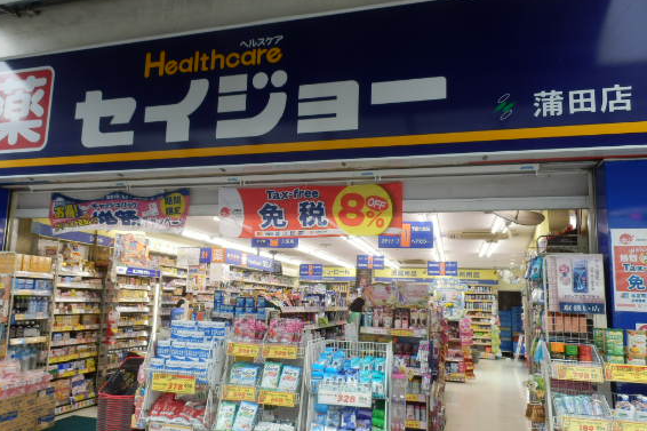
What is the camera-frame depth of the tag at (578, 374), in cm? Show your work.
Edge pixels: (552, 370), (604, 373)
True size parallel to the image plane ≈ 32.4 cm
Size in the image = √((604 − 552)² + (373 − 370)²) = 52 px
Focal length ≈ 510 px
Depth = focal length × true size ÷ size in the image = 510 × 32.4 ÷ 52 = 317.8 cm
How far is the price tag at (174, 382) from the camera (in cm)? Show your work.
Edge pixels: (151, 381), (196, 386)
True size parallel to the image plane ≈ 29.7 cm
Size in the image = √((196 − 151)² + (386 − 381)²) = 45 px
Depth = focal length × true size ÷ size in the image = 510 × 29.7 ÷ 45 = 336.6 cm
